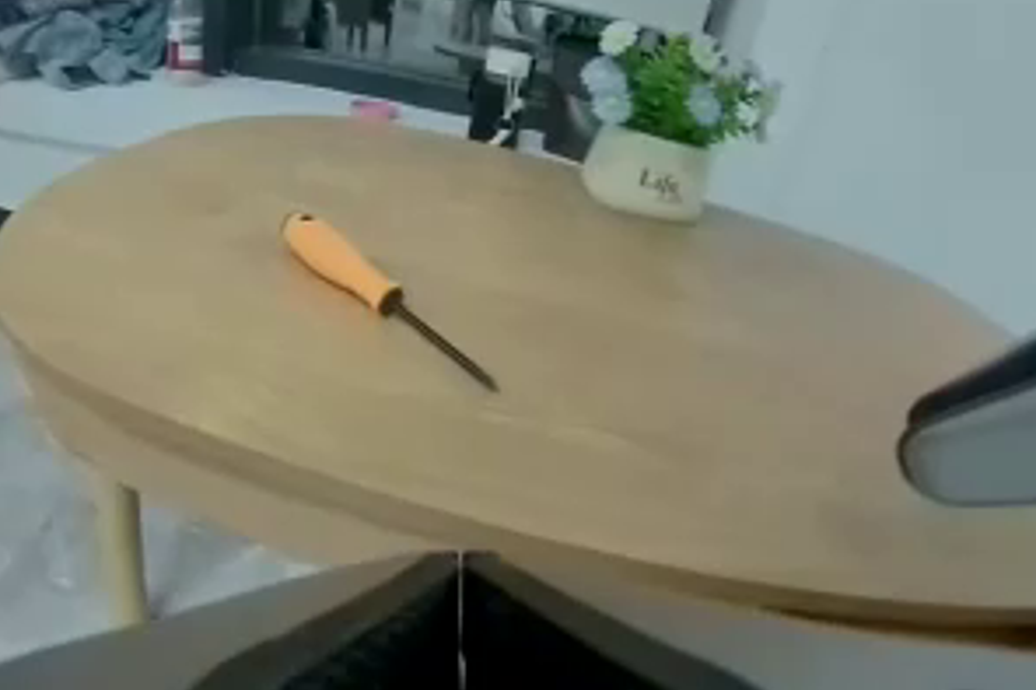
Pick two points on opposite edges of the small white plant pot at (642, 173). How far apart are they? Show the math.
True size ~ 12.0 cm
Edge pixels: (587, 160), (706, 191)
Size in pixels = sqrt((706 - 587)**2 + (191 - 160)**2) = 123 px
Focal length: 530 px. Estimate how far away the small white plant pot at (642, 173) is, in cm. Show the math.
Depth = focal length * true size / size in pixels = 530 * 12.0 / 123 = 51.7 cm
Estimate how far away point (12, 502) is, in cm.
54.9
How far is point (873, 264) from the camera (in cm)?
53.6
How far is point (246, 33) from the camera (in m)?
1.03
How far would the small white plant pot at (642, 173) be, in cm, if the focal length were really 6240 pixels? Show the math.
Depth = focal length * true size / size in pixels = 6240 * 12.0 / 123 = 608.8 cm
